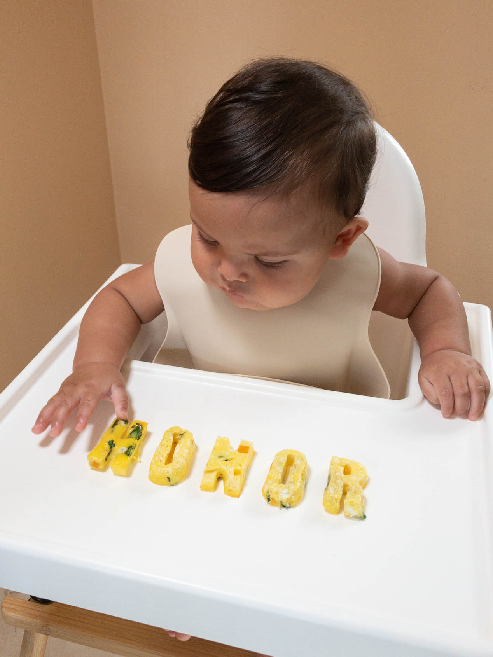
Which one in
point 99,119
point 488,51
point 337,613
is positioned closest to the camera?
point 337,613

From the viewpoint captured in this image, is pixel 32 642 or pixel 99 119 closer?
pixel 32 642

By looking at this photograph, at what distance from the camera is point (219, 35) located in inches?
46.1

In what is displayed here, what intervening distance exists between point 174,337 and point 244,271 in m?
0.23

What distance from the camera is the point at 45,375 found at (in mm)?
607

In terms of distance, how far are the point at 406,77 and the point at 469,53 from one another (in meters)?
0.11

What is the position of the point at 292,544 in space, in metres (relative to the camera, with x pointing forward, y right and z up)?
(0.43, 0.03, -0.15)

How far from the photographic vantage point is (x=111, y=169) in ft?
4.48

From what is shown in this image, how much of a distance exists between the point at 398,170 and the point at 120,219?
788 mm

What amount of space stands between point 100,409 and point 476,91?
923 mm

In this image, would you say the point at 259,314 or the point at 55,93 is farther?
the point at 55,93

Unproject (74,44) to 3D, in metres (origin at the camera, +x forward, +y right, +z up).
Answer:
(1.15, -0.32, 0.53)

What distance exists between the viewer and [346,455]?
20.0 inches

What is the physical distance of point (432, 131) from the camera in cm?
117

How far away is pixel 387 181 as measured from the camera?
2.68ft

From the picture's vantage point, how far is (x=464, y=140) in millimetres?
1165

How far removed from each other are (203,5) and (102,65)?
0.80 feet

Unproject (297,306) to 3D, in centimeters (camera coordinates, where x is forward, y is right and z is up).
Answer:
(72, 6, 2)

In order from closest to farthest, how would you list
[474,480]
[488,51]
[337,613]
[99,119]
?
1. [337,613]
2. [474,480]
3. [488,51]
4. [99,119]

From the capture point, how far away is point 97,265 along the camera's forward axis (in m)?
1.35

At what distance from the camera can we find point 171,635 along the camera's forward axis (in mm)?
624

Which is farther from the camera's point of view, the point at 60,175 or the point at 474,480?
the point at 60,175

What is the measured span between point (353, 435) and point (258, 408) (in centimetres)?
9
